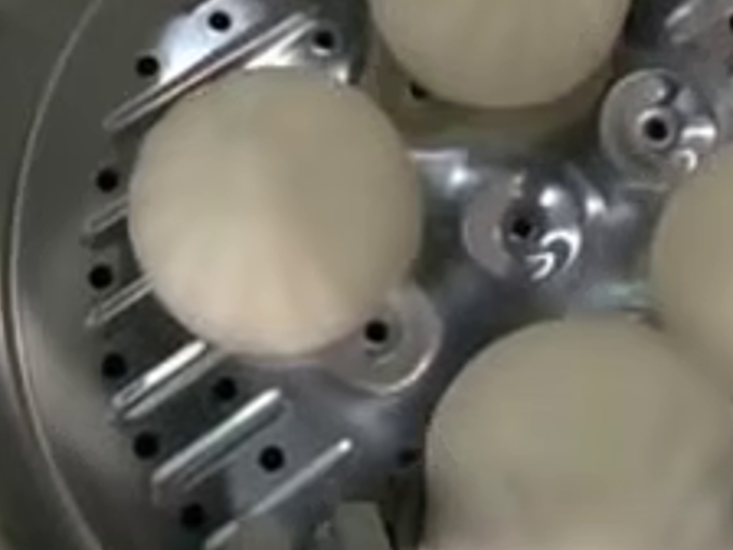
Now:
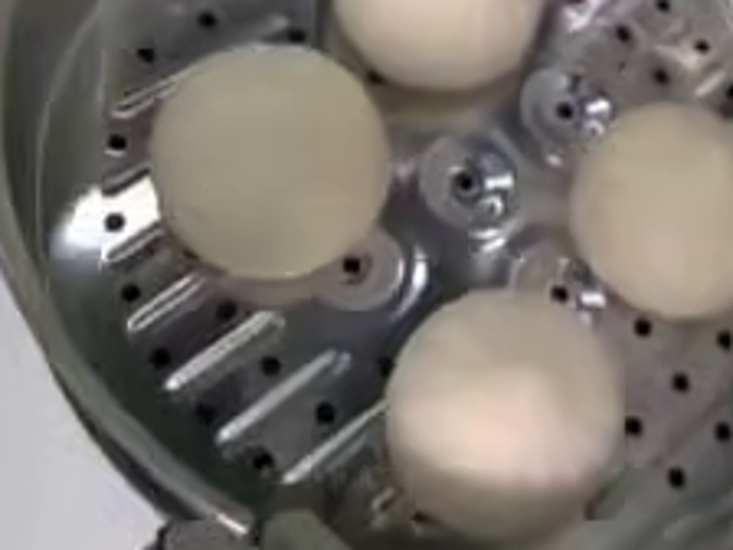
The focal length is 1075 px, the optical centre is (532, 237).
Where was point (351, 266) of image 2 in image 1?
[376, 334]
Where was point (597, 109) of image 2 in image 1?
[693, 134]
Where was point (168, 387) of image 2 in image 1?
[153, 482]
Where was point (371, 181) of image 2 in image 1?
[396, 233]
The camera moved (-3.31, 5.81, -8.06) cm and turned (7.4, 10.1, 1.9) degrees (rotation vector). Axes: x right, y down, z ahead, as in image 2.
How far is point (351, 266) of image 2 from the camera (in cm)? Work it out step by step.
In image 1: (376, 334)
Lens distortion: small
Without the rotation = (376, 334) rotated by (-7.4, -10.1, -1.9) degrees = (175, 493)
Shift in y = 493 - 266 = 227 px
Pixels from centre = 493 - 237 = 256 px
Depth = (focal length * move down - pixels from centre * move ahead) / shift = (1075 * 5.81 - 256 * (-8.06)) / 227 = (6245.75 - (-2063.36)) / 227 = 8309.11 / 227 = 36.6 cm
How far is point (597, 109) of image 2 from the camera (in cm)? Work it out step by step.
In image 1: (693, 134)
Lens distortion: small
Without the rotation = (693, 134) rotated by (-7.4, -10.1, -1.9) degrees = (501, 272)
Shift in y = 272 - 109 = 163 px
Pixels from centre = 272 - 237 = 35 px
Depth = (focal length * move down - pixels from centre * move ahead) / shift = (1075 * 5.81 - 35 * (-8.06)) / 163 = (6245.75 - (-282.1)) / 163 = 6527.85 / 163 = 40.0 cm
